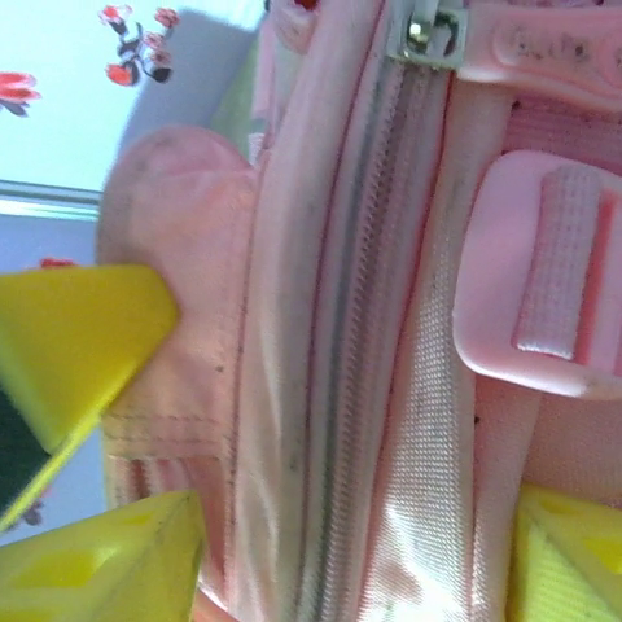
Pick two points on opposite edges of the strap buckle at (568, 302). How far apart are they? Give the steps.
Real size ≈ 3.4 cm
Edge pixels: (549, 392), (597, 169)
Apparent size = √((597 - 549)² + (392 - 169)²) = 228 px
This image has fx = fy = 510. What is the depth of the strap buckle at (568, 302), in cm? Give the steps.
Distance = focal length · real size / apparent size = 510 · 3.4 / 228 = 7.6 cm
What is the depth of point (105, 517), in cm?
7.9
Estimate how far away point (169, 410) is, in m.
0.103
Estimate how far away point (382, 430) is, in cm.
8.6
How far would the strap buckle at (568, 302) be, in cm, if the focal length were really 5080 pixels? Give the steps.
Distance = focal length · real size / apparent size = 5080 · 3.4 / 228 = 75.8 cm
